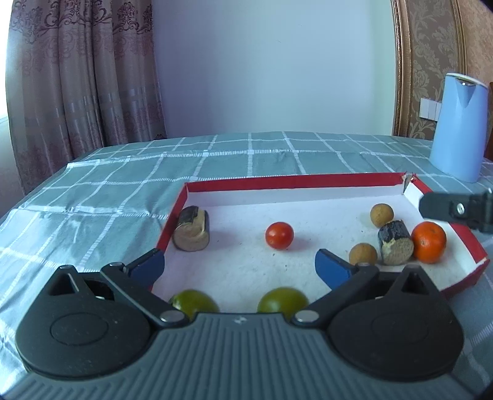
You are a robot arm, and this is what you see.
width (the red tomato at (279, 235)) (m) = 0.027
range the curtain at (83, 92) to the shallow tray at (290, 182) (m) = 0.878
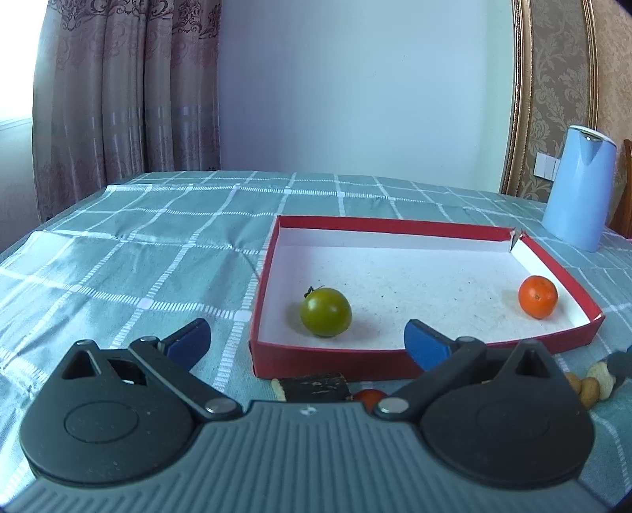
width (the green tomato at (325, 312)) (m) = 0.035
range the red tray at (388, 364) to the orange mandarin at (538, 296) (m) = 0.177
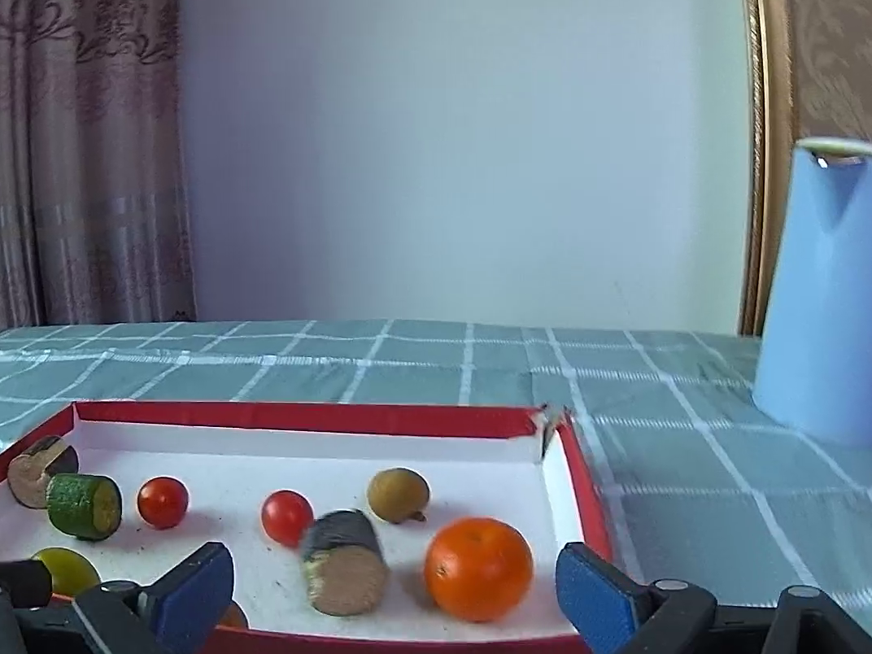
width (the orange at (477, 568)) (m) = 0.045
